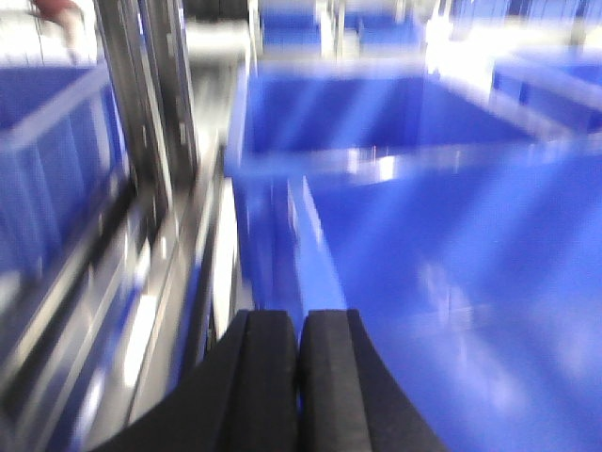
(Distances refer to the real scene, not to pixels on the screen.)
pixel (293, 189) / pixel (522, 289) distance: 10 in.
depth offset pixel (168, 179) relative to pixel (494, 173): 16 in.
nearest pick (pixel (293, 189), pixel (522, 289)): Pixel (293, 189).
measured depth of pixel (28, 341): 17 in.
